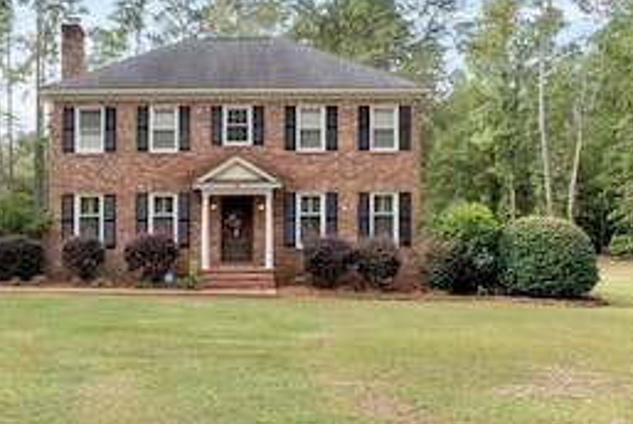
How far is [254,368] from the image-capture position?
26.4ft

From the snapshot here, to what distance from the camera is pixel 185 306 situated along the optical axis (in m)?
13.9

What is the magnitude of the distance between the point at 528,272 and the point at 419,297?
277cm

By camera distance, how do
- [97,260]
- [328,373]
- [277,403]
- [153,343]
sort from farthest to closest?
[97,260]
[153,343]
[328,373]
[277,403]

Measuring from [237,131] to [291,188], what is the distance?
87.2 inches

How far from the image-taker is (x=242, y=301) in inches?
604

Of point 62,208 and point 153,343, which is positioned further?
point 62,208

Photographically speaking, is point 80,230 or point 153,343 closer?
point 153,343

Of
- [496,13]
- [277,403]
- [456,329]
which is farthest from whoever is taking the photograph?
[496,13]

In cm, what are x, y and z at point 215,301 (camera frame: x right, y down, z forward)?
(-225, 194, 1508)

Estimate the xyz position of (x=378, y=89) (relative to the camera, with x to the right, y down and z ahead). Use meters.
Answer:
(1.60, -3.36, 19.46)

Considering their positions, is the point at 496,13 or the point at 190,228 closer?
the point at 190,228

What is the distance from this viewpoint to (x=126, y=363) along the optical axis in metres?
8.03

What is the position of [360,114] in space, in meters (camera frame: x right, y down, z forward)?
(1.14, -2.72, 19.67)

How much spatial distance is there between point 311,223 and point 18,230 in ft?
26.4

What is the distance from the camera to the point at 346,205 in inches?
773

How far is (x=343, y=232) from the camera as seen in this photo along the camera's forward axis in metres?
19.6

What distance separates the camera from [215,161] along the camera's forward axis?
19457 millimetres

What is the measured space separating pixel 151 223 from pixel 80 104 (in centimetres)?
387

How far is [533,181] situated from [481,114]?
4681 mm

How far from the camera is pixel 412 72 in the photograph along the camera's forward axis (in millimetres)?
41241

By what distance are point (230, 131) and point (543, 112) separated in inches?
818

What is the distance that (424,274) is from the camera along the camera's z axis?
18466 mm
